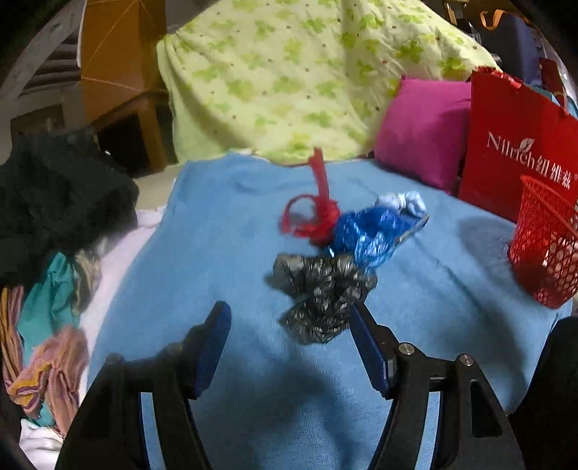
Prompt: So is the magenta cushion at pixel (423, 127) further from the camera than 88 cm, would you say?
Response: no

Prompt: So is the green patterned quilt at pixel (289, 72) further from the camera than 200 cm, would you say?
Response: no

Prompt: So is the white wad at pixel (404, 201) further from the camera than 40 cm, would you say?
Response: no

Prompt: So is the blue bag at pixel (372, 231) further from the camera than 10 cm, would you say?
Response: yes

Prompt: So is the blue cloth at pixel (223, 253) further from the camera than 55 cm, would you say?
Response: no

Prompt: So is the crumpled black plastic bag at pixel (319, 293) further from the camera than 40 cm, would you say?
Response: no

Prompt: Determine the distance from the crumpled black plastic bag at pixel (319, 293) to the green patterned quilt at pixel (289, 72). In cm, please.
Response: approximately 101.3 cm

